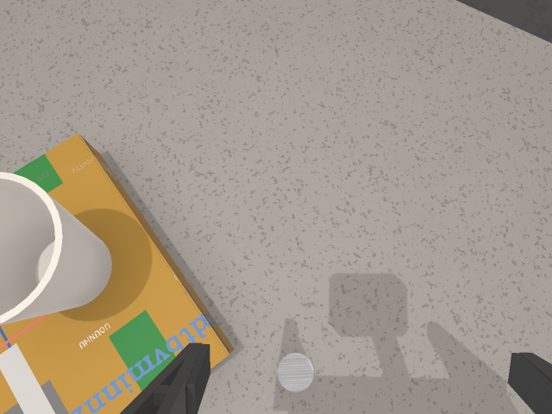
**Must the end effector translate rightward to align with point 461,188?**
yep

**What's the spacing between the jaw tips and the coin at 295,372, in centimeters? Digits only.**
15.9

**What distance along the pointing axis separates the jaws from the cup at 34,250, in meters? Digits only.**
0.115

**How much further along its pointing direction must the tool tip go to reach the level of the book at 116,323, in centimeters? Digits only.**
10.9

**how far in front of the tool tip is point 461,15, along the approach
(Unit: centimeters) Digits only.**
26.6

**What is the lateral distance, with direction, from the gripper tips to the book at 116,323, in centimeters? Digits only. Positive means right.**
-12.1

